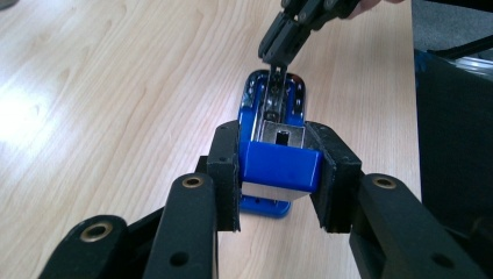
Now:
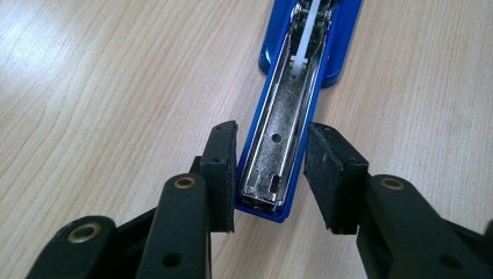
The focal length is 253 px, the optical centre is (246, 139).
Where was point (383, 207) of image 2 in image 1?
on the gripper
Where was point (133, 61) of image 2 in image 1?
[121, 199]
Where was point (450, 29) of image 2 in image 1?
[372, 154]
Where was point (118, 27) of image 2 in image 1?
[107, 168]
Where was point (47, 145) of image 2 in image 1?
out of view
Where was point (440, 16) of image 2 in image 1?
[363, 144]
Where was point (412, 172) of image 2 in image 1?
out of view
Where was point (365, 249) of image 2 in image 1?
on the gripper
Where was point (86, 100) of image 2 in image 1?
hidden
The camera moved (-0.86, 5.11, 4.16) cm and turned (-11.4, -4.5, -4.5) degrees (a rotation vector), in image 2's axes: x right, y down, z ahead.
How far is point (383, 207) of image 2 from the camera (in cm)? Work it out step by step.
In image 1: it moves with the camera, so can't triangulate
Depth ≈ 6.2 cm
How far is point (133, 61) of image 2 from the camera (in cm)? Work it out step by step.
In image 1: (121, 199)
Lens distortion: small
Without the rotation = (121, 199) rotated by (11.4, 4.5, 4.5) degrees = (145, 138)
Shift in y = 138 − 61 = 77 px
Pixels from centre = 138 − 139 = -1 px
Depth = (focal length × move down − pixels from centre × move ahead) / shift = (253 × 5.11 − (-1) × 4.16) / 77 = (1292.83 − (-4.16)) / 77 = 1296.99 / 77 = 16.8 cm
